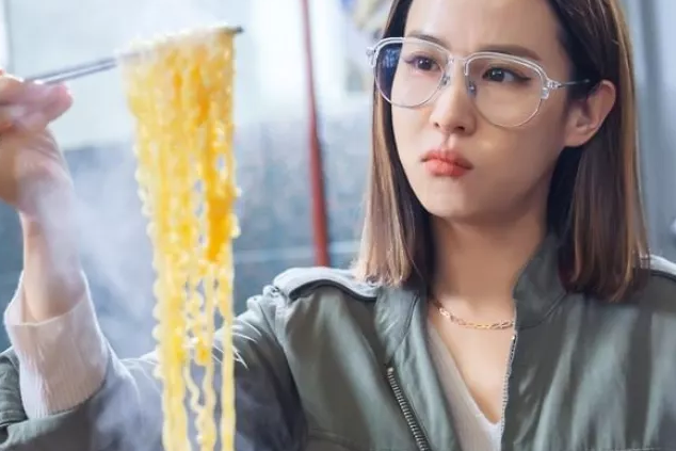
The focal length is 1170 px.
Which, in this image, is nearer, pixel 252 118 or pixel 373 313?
pixel 373 313

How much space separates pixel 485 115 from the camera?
1445mm

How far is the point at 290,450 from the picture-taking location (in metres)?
1.58

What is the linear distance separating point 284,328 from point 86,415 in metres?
0.34

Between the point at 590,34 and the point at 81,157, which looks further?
the point at 81,157

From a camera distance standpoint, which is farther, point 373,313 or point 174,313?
point 373,313

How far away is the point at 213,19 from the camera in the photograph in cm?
197

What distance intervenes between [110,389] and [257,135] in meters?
2.12

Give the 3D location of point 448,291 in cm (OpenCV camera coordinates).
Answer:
(15, 9, 161)

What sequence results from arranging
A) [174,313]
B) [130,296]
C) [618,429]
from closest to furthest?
[174,313], [618,429], [130,296]

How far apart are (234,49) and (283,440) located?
1.89 ft

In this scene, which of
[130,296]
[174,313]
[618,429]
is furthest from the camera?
[130,296]

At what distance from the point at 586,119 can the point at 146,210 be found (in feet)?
2.21

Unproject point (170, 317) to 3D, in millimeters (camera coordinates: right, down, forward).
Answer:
(-163, 89, 1150)

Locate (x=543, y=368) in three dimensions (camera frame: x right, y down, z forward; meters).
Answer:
(0.26, 0.18, 1.49)

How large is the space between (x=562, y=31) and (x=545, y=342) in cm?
41

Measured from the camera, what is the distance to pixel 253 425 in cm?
152

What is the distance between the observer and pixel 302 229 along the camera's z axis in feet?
11.1

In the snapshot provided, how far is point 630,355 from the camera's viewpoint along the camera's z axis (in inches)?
58.6

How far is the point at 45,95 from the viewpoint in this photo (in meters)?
1.26

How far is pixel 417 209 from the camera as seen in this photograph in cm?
161

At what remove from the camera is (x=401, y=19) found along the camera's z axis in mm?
1591

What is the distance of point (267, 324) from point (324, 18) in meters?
1.91
